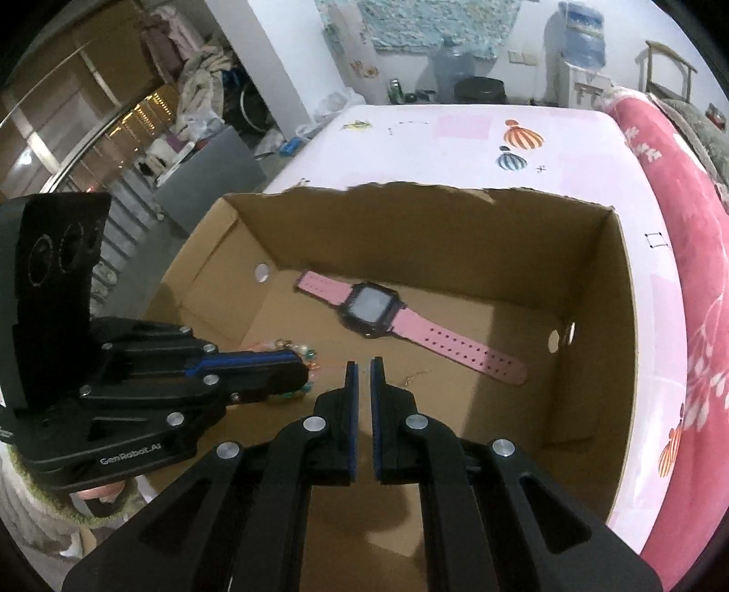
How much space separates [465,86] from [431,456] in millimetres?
1602

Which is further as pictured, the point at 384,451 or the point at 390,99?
the point at 390,99

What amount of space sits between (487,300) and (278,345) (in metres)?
0.191

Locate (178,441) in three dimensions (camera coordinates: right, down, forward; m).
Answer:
(-0.066, 0.050, 0.077)

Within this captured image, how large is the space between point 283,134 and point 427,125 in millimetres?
1556

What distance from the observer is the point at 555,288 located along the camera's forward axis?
16.2 centimetres

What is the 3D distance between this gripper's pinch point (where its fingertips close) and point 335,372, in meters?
0.103

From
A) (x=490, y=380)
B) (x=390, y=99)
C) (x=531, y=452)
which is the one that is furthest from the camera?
(x=390, y=99)

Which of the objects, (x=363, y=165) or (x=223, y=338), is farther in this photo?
(x=363, y=165)

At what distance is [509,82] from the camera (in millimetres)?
1121

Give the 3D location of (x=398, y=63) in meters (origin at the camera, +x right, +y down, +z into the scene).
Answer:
(0.231, -1.504, 1.293)

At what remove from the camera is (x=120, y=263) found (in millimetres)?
1788

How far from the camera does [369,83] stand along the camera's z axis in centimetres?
135.2

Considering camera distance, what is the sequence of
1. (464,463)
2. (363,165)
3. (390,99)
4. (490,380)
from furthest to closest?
1. (390,99)
2. (363,165)
3. (490,380)
4. (464,463)

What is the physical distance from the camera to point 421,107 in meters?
0.433

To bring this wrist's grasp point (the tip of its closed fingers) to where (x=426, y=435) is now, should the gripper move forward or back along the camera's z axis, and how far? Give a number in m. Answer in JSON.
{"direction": "back", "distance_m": 0.055}

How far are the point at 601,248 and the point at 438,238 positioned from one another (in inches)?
4.12

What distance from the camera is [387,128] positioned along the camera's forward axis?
41.5cm

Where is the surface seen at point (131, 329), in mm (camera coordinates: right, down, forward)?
(-132, 16, 122)

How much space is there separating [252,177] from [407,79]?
1.166 m

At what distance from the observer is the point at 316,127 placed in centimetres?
131.8

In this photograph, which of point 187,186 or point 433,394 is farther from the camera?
point 187,186

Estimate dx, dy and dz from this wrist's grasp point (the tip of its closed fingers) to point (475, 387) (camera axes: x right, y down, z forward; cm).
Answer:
(8.1, 2.5, 5.6)

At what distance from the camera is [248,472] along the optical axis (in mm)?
61

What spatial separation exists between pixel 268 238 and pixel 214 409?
0.643ft

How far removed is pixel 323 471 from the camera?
0.064 m

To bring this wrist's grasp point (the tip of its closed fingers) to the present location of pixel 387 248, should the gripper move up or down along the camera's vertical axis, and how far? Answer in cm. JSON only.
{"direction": "up", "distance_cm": 7.7}
